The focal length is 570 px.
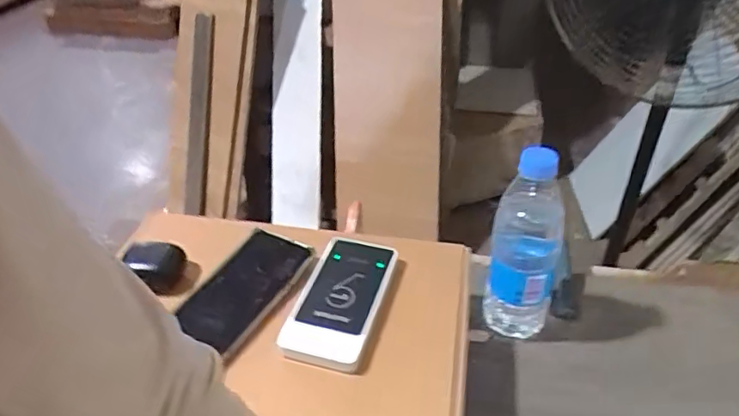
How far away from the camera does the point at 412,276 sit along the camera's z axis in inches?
24.17

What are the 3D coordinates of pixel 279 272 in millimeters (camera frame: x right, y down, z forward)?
(-89, 64, 560)

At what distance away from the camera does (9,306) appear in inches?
8.43

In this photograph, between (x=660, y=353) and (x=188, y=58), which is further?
(x=188, y=58)

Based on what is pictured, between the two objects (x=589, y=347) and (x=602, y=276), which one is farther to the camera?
(x=602, y=276)

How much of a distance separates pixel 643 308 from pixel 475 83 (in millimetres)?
1591

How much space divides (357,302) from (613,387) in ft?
0.88

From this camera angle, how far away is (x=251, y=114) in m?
1.65

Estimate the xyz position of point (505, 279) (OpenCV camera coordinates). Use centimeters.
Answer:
(13.9, 7.3, 57.7)

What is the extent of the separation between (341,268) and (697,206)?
1.48 m

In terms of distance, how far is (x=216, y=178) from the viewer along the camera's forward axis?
1748 mm

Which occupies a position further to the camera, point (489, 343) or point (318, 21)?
point (318, 21)

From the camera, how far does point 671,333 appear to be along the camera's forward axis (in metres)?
0.59

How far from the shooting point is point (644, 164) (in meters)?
1.42

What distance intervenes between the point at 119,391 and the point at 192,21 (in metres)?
1.43

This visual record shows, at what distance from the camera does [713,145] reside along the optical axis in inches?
62.85

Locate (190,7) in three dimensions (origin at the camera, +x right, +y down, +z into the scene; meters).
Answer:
(-0.484, -0.543, 1.535)

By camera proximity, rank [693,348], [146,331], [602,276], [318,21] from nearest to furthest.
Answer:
[146,331], [693,348], [602,276], [318,21]

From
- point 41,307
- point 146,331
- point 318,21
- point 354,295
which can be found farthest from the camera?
point 318,21

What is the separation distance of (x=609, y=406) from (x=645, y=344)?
0.09 m

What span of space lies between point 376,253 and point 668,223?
144.0 centimetres

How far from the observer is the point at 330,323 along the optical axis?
49.4 cm

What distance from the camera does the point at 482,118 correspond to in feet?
6.33
